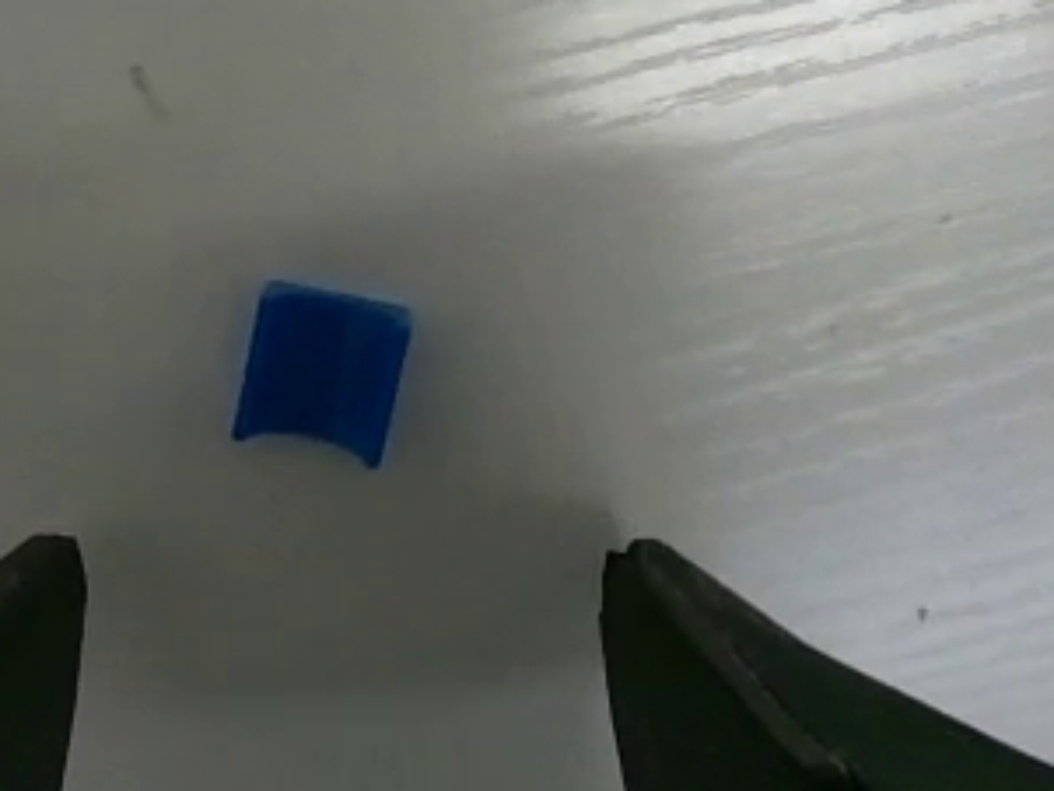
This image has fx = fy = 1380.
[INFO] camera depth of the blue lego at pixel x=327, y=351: 15 centimetres
